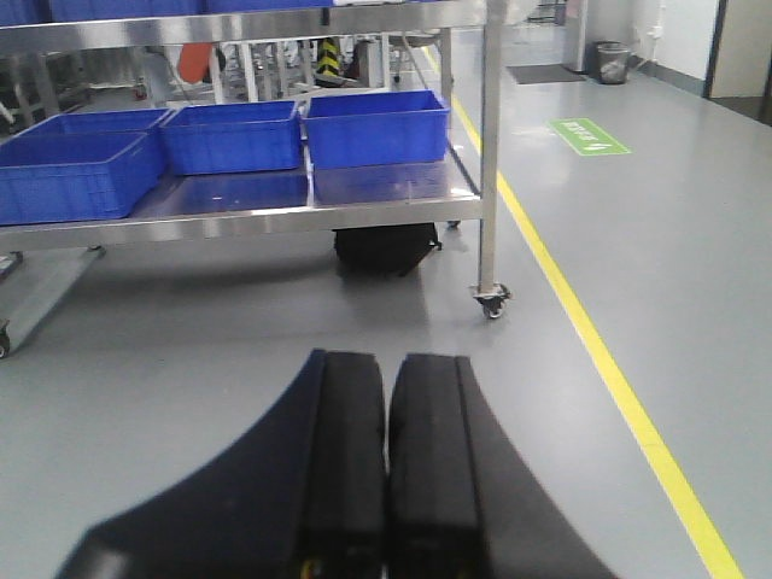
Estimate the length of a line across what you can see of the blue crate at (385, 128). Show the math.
Physical span ≈ 43.4 cm
Opposite edges: (307, 134), (447, 124)
Apparent span = √((447 − 307)² + (134 − 124)²) = 140 px
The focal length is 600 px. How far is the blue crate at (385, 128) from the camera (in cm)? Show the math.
Distance from the camera = focal length × physical span / apparent span = 600 × 43.4 / 140 = 186.0 cm
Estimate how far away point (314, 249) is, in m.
2.22
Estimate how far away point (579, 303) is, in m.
1.82
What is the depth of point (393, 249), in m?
1.97
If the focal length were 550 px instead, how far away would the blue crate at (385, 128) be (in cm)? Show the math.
Distance from the camera = focal length × physical span / apparent span = 550 × 43.4 / 140 = 170.5 cm
